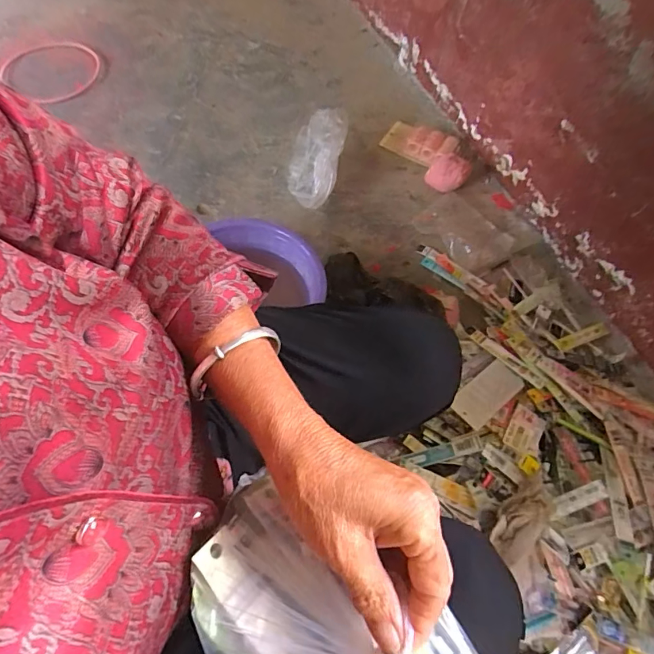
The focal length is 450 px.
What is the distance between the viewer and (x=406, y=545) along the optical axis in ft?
0.711

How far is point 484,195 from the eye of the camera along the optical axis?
1.108 meters

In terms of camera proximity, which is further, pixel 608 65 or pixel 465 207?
pixel 465 207

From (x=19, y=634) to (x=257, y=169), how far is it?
1030mm

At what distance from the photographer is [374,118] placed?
117.7cm

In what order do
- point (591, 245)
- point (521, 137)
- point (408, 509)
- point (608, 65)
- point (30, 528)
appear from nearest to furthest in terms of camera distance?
point (30, 528), point (408, 509), point (608, 65), point (591, 245), point (521, 137)

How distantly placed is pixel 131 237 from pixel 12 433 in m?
0.152

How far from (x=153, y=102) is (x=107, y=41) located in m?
0.274

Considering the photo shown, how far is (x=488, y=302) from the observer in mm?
926

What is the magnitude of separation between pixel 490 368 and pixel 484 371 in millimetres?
18

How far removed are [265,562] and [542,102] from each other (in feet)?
3.499

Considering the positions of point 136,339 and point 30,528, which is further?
point 136,339

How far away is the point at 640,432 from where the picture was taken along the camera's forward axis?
81.4 centimetres

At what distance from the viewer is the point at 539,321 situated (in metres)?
0.935

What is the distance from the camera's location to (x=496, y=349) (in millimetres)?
854

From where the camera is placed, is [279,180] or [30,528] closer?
[30,528]

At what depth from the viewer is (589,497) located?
0.698 m

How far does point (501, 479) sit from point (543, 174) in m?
0.668

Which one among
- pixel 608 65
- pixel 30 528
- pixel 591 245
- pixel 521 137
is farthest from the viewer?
pixel 521 137

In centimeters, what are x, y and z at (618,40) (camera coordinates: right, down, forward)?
(50.9, -50.1, 79.0)

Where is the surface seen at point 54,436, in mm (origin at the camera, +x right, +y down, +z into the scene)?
(-101, 40, 164)

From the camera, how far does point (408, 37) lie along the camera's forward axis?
1303 mm

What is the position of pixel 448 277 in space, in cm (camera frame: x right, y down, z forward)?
(25.5, -10.5, 95.3)
